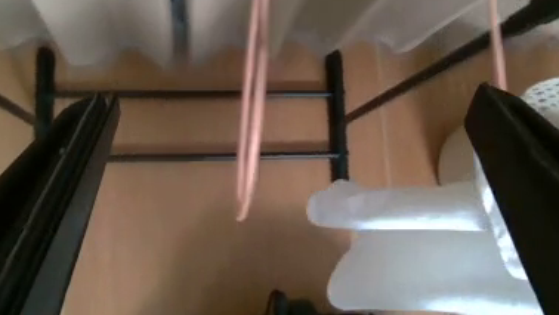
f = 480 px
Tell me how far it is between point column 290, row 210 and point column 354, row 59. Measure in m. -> Roughly 0.5 metres.
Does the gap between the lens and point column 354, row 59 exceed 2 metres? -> No.
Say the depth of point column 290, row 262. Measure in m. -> Roughly 1.3 metres.
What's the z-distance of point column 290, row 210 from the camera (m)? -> Roughly 1.3 metres.
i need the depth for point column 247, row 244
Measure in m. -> Roughly 1.2 metres.
